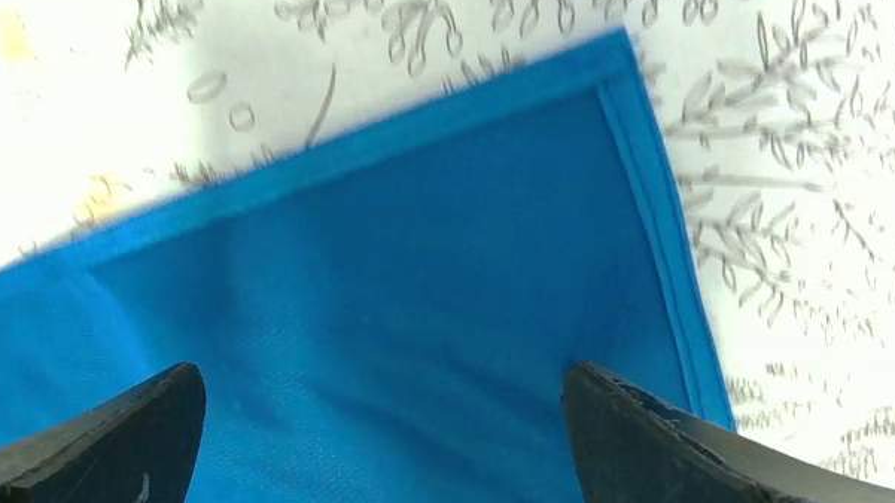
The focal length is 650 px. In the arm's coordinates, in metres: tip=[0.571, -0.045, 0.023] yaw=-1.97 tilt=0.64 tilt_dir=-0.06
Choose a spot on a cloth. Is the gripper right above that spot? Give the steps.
Cloth: pixel (381, 284)
Where the gripper would land: (398, 351)
Gap right in the image ≈ -0.004 m
Gap up in the image ≈ 0.018 m
Image right, in the arm's axes = (cos(yaw), sin(yaw)) = (cos(-1.97), sin(-1.97)) = (-0.389, -0.921)
Image up, in the arm's axes = (-sin(yaw), cos(yaw)) = (0.921, -0.389)
Move = gap right · image right + gap up · image up = -0.004 · (-0.389, -0.921) + 0.018 · (0.921, -0.389) = (0.018, -0.003) m
Target = tip + move = (0.571, -0.045) + (0.018, -0.003) = (0.589, -0.048) m
Distance to move = √(0.018² + (-0.003)²) = 0.018 m
Lined up (within 0.02 m)? 0.018 < 0.02, so yes
